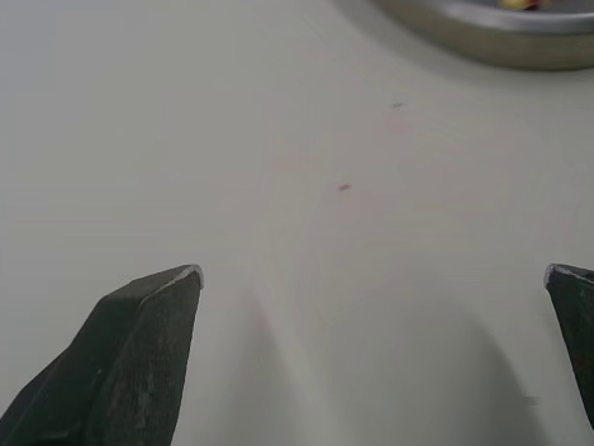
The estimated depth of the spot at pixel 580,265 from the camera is 12 centimeters.
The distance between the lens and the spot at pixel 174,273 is 10 centimeters.
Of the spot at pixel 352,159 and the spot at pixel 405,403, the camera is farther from the spot at pixel 352,159.
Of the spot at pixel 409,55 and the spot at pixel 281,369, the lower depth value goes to the spot at pixel 281,369.
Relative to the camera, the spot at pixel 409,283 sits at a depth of 12 centimeters.
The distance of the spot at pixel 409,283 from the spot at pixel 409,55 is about 9 centimeters.
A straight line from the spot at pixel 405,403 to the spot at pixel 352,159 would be 7 centimeters long.
